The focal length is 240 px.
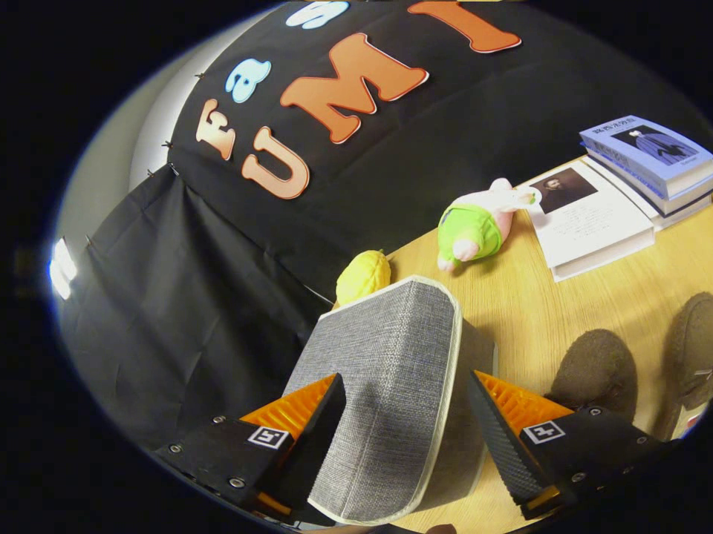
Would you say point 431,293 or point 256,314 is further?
point 256,314

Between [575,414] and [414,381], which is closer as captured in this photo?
[575,414]

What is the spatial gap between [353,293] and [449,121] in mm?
563

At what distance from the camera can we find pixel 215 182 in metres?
0.943

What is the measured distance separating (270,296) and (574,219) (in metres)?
1.159

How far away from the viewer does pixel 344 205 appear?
32.32 inches

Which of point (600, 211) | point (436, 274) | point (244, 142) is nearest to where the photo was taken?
point (600, 211)

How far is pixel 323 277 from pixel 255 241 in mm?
404

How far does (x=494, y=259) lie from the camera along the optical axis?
1.229 ft

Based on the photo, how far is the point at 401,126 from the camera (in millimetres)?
542

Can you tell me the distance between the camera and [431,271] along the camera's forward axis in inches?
20.41

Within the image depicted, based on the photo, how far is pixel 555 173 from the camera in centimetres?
32.1

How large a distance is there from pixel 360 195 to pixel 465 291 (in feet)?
1.725

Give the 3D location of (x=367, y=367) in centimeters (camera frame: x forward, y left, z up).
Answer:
(17.7, -0.6, -9.1)

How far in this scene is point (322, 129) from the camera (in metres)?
0.623

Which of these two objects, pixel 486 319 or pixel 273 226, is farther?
pixel 273 226

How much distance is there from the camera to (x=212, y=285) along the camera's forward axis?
3.267 ft

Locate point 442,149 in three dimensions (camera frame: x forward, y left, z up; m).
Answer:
(0.550, -0.210, 0.366)

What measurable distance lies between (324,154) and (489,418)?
2.626ft

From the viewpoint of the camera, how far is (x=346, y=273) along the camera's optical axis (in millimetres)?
635

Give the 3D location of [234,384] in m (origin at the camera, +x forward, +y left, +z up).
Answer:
(0.867, 0.578, -0.575)

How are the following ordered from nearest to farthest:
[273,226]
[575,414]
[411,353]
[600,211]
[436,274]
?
[575,414] → [411,353] → [600,211] → [436,274] → [273,226]

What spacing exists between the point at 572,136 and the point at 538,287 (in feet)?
1.685
